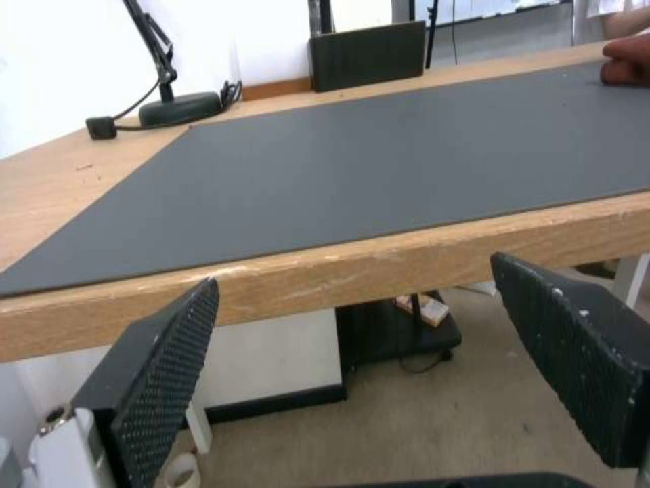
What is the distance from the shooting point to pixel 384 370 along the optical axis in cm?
112.1

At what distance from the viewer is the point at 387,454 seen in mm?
916

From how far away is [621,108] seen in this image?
1.078 ft

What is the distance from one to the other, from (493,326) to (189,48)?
118.9 cm

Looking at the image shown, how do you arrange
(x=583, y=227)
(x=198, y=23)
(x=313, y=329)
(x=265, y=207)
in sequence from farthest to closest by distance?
(x=313, y=329) → (x=198, y=23) → (x=265, y=207) → (x=583, y=227)

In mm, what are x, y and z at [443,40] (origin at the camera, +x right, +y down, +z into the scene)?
(957, -1240, 2621)

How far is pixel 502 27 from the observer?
2585 mm

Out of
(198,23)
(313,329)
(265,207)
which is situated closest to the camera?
(265,207)

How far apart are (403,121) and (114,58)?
726 millimetres

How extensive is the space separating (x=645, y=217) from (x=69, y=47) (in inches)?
39.73

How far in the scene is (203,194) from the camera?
0.259 metres

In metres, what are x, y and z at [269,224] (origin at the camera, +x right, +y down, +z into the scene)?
(-0.033, -0.010, 0.201)

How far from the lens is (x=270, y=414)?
1051mm

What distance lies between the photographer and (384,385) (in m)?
1.080

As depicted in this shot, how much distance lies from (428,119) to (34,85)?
3.012 feet

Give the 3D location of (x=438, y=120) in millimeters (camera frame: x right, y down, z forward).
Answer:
(129, -106, 370)

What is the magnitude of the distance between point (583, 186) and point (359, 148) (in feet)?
0.577

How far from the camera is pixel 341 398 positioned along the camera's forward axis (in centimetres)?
106.2

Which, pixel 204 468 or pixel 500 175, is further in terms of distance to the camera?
pixel 204 468

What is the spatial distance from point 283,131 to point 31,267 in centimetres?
28.0

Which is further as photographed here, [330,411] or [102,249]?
[330,411]

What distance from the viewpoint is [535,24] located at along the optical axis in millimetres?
2574
